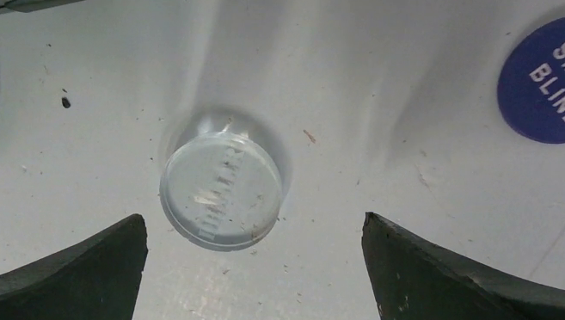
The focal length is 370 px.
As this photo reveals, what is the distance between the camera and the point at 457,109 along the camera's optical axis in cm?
15.7

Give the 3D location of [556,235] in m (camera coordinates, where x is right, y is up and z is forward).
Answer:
(0.121, -0.034, 0.171)

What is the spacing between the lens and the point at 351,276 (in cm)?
18.5

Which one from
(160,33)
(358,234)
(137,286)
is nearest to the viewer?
(137,286)

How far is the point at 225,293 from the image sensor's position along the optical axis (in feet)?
0.637

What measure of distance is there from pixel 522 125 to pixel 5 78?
0.753 feet

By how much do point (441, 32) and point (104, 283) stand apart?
14.9 cm

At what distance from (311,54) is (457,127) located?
0.222 ft

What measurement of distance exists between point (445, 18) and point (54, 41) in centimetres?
16.4

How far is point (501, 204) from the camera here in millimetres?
168

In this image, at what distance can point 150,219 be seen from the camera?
0.184 metres

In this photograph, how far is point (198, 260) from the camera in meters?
0.189

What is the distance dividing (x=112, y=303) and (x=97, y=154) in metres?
0.092

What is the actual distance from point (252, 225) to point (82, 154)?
3.59 inches

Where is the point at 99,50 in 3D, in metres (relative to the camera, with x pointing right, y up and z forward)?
(-0.081, 0.049, 0.160)

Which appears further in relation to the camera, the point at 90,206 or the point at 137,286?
the point at 90,206

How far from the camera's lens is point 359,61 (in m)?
0.155

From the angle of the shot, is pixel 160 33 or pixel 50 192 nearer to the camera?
pixel 160 33

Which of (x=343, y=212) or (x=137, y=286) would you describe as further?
(x=343, y=212)

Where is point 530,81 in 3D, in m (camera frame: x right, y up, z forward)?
(0.095, 0.030, 0.151)

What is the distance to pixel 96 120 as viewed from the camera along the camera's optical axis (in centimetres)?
17.0

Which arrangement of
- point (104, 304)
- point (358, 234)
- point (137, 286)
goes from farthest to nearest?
point (358, 234)
point (137, 286)
point (104, 304)

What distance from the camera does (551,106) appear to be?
0.153 m
